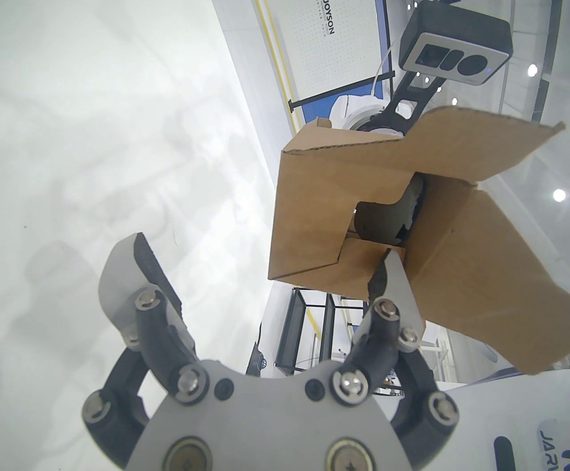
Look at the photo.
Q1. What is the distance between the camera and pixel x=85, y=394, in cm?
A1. Its depth is about 16.6 cm.

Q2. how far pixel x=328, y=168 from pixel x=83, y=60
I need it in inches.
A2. That's roughly 9.9 in.

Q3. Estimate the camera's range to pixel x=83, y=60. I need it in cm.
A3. Somewhere near 17.4 cm.

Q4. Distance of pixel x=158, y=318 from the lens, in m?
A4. Around 0.068 m.

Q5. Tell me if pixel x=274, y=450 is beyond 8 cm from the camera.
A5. No

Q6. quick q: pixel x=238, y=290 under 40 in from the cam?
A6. Yes

